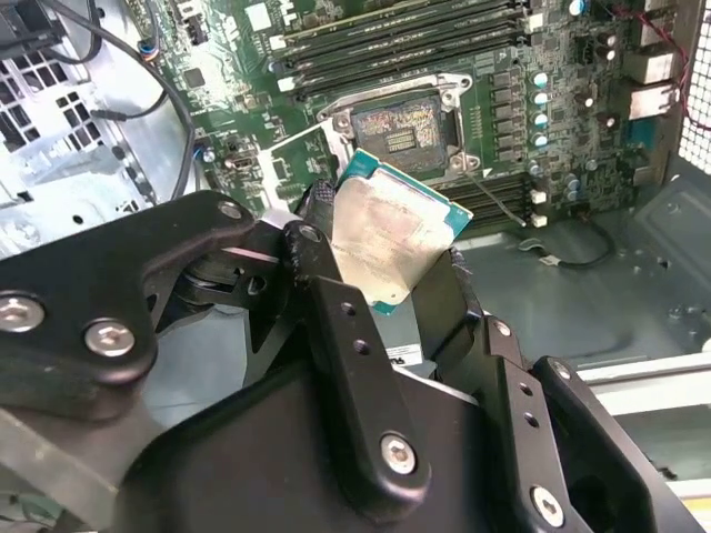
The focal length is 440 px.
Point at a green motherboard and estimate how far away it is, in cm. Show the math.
Location: (512, 97)
Endpoints: (193, 115), (657, 115)
Span in the image = 657 - 193 = 464 px
True span ~ 29.2 cm
Distance = focal length * true span / span in the image = 440 * 29.2 / 464 = 27.7 cm
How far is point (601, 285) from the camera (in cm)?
27.8
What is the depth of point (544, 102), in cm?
28.0
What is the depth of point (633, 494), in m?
0.08
